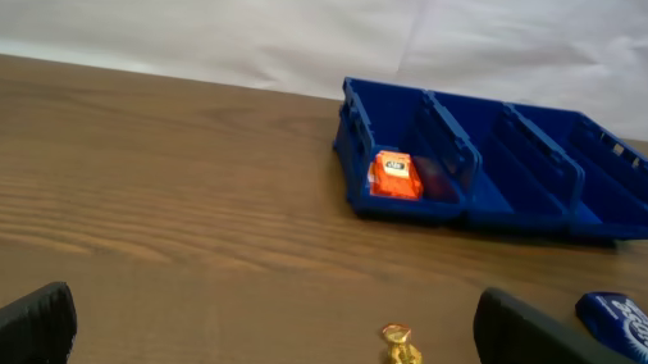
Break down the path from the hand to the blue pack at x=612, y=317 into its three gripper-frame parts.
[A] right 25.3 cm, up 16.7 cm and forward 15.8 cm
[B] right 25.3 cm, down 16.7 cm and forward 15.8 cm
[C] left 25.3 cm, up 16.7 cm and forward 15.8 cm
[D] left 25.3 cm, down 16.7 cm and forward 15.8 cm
B
